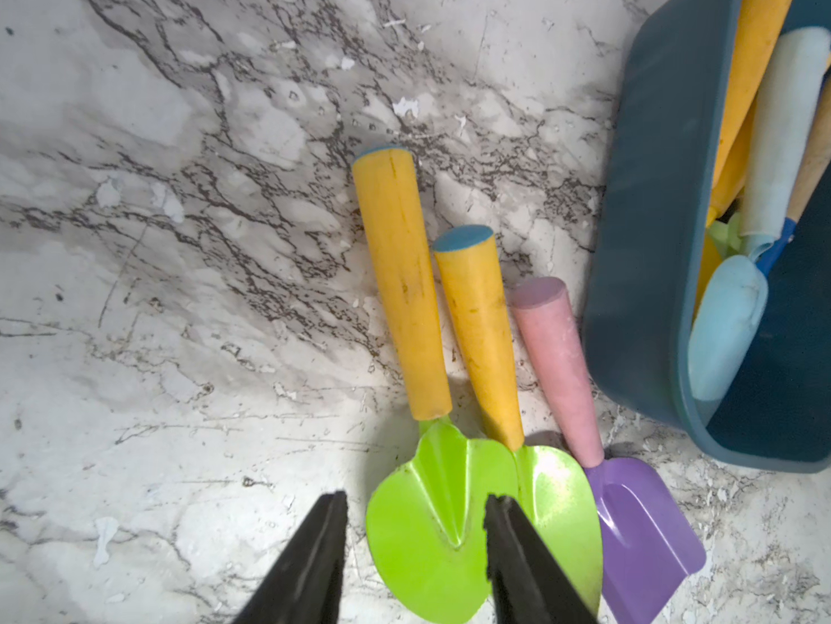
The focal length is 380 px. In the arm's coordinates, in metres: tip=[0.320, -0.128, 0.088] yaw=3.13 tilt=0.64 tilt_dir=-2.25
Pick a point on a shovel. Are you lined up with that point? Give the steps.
Shovel: pixel (654, 554)
Where the gripper would land, going straight down: (340, 426)
Error right in the picture ≈ 0.175 m
Error up in the picture ≈ -0.084 m
Picture right, in the arm's axes = (cos(yaw), sin(yaw)) = (cos(3.13), sin(3.13)) = (-1.000, 0.012)
Picture up, in the arm's axes = (-sin(yaw), cos(yaw)) = (-0.012, -1.000)
Move = error right · picture right + error up · picture up = 0.175 · (-1.000, 0.012) + (-0.084) · (-0.012, -1.000) = (-0.174, 0.086) m
New position = tip + move = (0.320, -0.128) + (-0.174, 0.086) = (0.146, -0.042) m
Distance to move = √((-0.174)² + 0.086²) = 0.194 m
Lined up (within 0.02 m)? 0.194 ≥ 0.02, so no
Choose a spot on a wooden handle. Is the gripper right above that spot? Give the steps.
Wooden handle: pixel (385, 177)
Where the gripper would land, going straight down: (340, 426)
Error right in the picture ≈ 0.010 m
Error up in the picture ≈ 0.094 m
Picture right, in the arm's axes = (cos(yaw), sin(yaw)) = (cos(3.13), sin(3.13)) = (-1.000, 0.012)
Picture up, in the arm's axes = (-sin(yaw), cos(yaw)) = (-0.012, -1.000)
Move = error right · picture right + error up · picture up = 0.010 · (-1.000, 0.012) + 0.094 · (-0.012, -1.000) = (-0.011, -0.094) m
New position = tip + move = (0.320, -0.128) + (-0.011, -0.094) = (0.309, -0.222) m
Distance to move = √((-0.011)² + (-0.094)²) = 0.095 m
Lined up (within 0.02 m)? 0.095 ≥ 0.02, so no
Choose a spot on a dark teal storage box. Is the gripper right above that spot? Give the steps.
Dark teal storage box: pixel (781, 425)
Where the gripper would land, going straight down: (340, 426)
Error right in the picture ≈ 0.250 m
Error up in the picture ≈ -0.018 m
Picture right, in the arm's axes = (cos(yaw), sin(yaw)) = (cos(3.13), sin(3.13)) = (-1.000, 0.012)
Picture up, in the arm's axes = (-sin(yaw), cos(yaw)) = (-0.012, -1.000)
Move = error right · picture right + error up · picture up = 0.250 · (-1.000, 0.012) + (-0.018) · (-0.012, -1.000) = (-0.250, 0.021) m
New position = tip + move = (0.320, -0.128) + (-0.250, 0.021) = (0.070, -0.107) m
Distance to move = √((-0.250)² + 0.021²) = 0.251 m
Lined up (within 0.02 m)? 0.251 ≥ 0.02, so no
